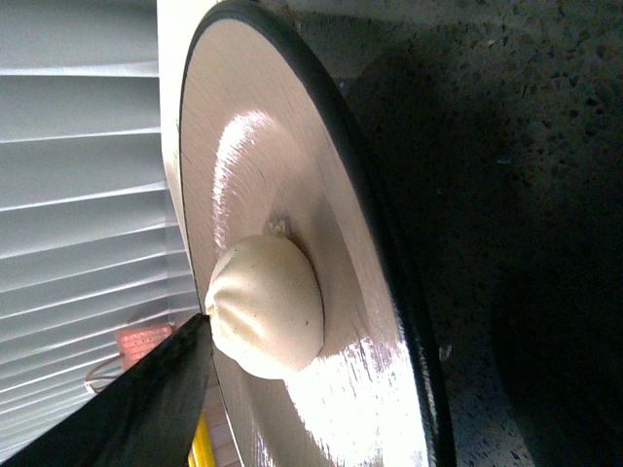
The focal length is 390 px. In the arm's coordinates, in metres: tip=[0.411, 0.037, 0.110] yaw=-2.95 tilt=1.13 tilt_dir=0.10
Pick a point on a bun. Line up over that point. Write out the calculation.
Bun: at (268, 306)
Where the gripper would land: (449, 293)
Gap right in the picture: about -0.033 m
Gap up in the picture: about -0.013 m
Picture right, in the arm's axes = (cos(yaw), sin(yaw)) = (cos(-2.95), sin(-2.95)) = (-0.982, -0.190)
Picture up, in the arm's axes = (-sin(yaw), cos(yaw)) = (0.190, -0.982)
Move = gap right * picture right + gap up * picture up = -0.033 * (-0.982, -0.190) + (-0.013) * (0.190, -0.982) = (0.030, 0.019) m
Goal = tip + move = (0.411, 0.037) + (0.030, 0.019) = (0.441, 0.056) m
Distance to move = sqrt(0.030^2 + 0.019^2) = 0.036 m
Already lined up (within 0.02 m)? 0.036 >= 0.02, so no
